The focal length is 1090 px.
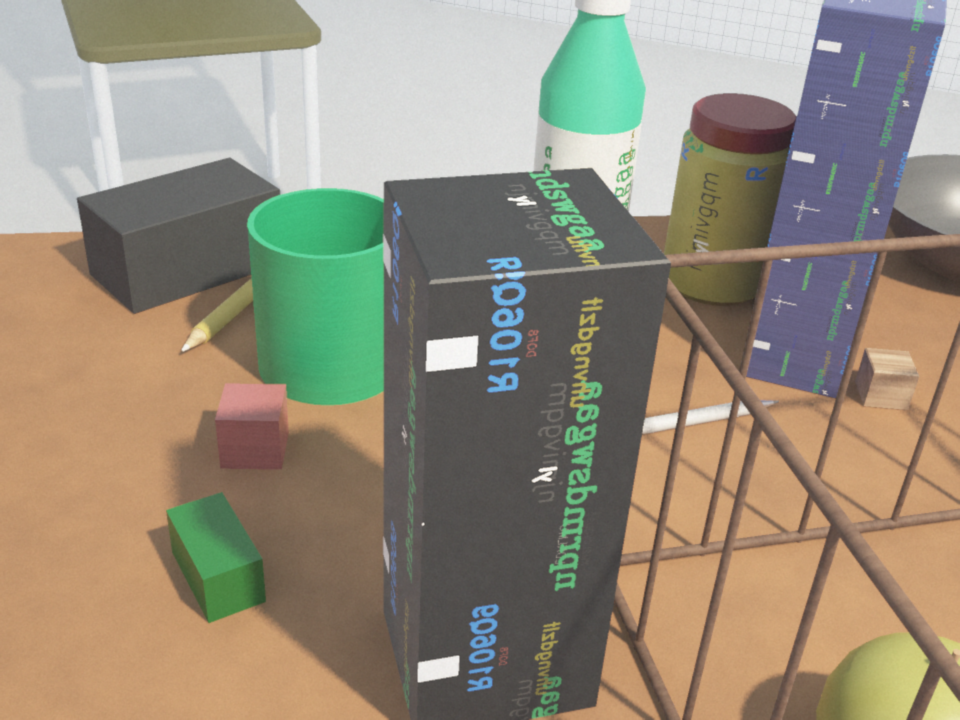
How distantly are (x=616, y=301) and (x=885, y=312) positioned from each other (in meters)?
0.423

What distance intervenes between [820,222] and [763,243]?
0.101m

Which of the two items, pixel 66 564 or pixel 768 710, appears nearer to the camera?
pixel 768 710

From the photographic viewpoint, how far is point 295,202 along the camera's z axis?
1.893 feet

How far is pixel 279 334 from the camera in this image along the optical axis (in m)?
0.549

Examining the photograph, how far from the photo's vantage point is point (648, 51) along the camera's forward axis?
3.481 meters

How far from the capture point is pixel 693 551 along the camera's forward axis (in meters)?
0.482

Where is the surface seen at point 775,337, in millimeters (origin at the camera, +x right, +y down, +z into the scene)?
(160, -12, 587)

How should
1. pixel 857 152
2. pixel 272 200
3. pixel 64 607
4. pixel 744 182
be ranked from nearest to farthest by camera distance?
pixel 64 607, pixel 857 152, pixel 272 200, pixel 744 182

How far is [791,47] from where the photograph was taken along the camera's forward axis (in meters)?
3.414

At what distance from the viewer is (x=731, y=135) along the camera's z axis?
608mm

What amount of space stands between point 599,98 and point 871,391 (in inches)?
8.49

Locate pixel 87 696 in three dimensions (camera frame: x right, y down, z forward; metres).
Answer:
(-0.147, 0.126, 0.407)

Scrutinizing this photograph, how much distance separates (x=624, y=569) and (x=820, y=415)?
169mm

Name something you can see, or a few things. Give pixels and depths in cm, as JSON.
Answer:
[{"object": "cube", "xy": [886, 379], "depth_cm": 57.8}, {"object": "jar", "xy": [727, 192], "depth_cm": 62.4}]

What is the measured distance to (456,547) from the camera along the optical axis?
0.347 m

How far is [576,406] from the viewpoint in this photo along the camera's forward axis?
12.89 inches

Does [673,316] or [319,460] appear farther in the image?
[673,316]
